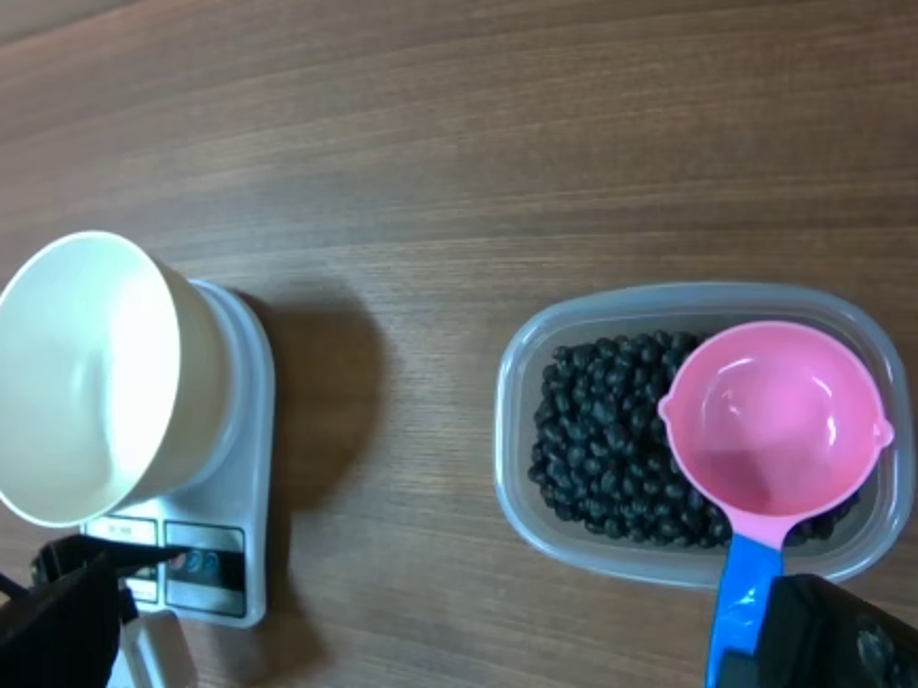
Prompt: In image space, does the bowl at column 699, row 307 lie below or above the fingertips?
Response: above

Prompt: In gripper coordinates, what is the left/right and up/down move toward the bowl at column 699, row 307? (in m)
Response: 0.101 to the right and 0.028 down

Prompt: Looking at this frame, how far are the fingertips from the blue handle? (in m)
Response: 0.197

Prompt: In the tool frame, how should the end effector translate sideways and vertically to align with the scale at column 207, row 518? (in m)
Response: 0.154 to the left and 0.199 down

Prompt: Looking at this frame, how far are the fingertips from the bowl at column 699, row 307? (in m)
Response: 0.221

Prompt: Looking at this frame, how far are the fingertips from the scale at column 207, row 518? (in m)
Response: 0.372

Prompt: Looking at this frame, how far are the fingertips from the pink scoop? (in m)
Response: 0.211

